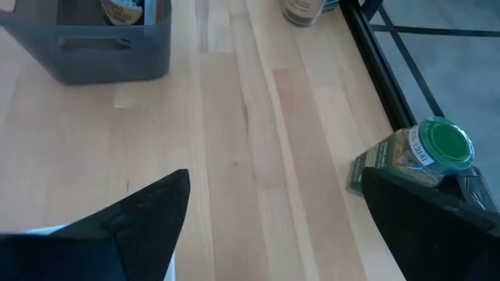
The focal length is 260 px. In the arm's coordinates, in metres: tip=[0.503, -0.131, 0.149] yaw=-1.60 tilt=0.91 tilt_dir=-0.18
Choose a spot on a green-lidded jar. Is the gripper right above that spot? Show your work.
Green-lidded jar: at (441, 146)
Where the gripper would land: (231, 241)
Offset right in the image ≈ 0.143 m
Offset up in the image ≈ 0.054 m
Image right, in the arm's axes = (cos(yaw), sin(yaw)) = (cos(-1.60), sin(-1.60)) = (-0.029, -1.000)
Image up, in the arm's axes = (-sin(yaw), cos(yaw)) = (1.000, -0.029)
Move = offset right · image right + offset up · image up = 0.143 · (-0.029, -1.000) + 0.054 · (1.000, -0.029) = (0.050, -0.145) m
Goal = tip + move = (0.503, -0.131) + (0.050, -0.145) = (0.553, -0.276) m
Distance to move = √(0.050² + (-0.145)²) = 0.153 m
Lined up (within 0.02 m)? 0.153 ≥ 0.02, so no
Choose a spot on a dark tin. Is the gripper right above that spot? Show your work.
Dark tin: at (388, 155)
Where the gripper would land: (231, 241)
Offset right in the image ≈ 0.128 m
Offset up in the image ≈ 0.064 m
Image right, in the arm's axes = (cos(yaw), sin(yaw)) = (cos(-1.60), sin(-1.60)) = (-0.029, -1.000)
Image up, in the arm's axes = (-sin(yaw), cos(yaw)) = (1.000, -0.029)
Move = offset right · image right + offset up · image up = 0.128 · (-0.029, -1.000) + 0.064 · (1.000, -0.029) = (0.060, -0.130) m
Goal = tip + move = (0.503, -0.131) + (0.060, -0.130) = (0.563, -0.261) m
Distance to move = √(0.060² + (-0.130)²) = 0.143 m
Lined up (within 0.02 m)? 0.143 ≥ 0.02, so no
